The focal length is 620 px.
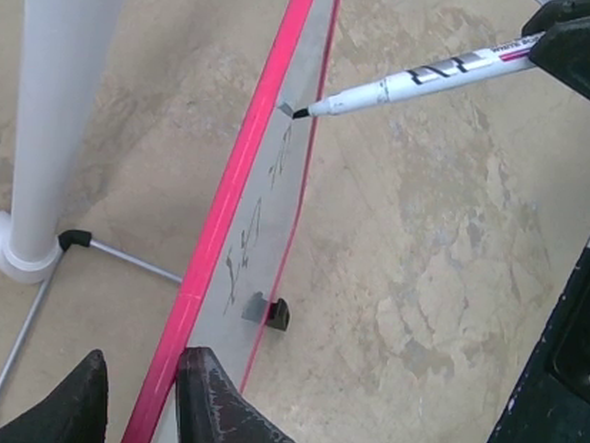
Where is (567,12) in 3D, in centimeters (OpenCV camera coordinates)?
(8.6, -6.7, 21.9)

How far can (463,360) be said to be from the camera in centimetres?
51.4

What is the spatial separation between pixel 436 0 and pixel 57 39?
535 millimetres

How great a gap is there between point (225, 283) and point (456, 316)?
392 mm

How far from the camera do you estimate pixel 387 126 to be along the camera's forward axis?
0.56m

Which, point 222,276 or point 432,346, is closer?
point 222,276

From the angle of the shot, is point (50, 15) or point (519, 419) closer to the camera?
point (50, 15)

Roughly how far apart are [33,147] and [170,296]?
8.92 inches

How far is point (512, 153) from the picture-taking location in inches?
23.92

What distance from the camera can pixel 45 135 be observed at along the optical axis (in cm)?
20.5

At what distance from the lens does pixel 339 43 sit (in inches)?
22.18

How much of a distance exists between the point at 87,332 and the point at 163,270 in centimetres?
6.9

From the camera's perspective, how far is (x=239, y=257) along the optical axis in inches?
7.10

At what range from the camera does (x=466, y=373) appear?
512 millimetres

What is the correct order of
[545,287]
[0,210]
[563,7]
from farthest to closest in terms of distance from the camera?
[545,287], [0,210], [563,7]

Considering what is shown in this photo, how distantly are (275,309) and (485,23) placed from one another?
0.38 metres

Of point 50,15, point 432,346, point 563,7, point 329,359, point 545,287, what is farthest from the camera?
point 545,287

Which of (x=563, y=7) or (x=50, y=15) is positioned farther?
(x=563, y=7)

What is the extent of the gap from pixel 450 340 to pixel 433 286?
4.5 centimetres

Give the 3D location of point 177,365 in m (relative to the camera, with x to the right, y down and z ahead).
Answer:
(-0.027, 0.032, 0.135)

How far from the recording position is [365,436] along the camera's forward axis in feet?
1.50

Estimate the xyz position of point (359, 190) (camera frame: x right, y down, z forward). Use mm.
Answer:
(50, -25, 522)

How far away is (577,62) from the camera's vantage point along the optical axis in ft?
0.69
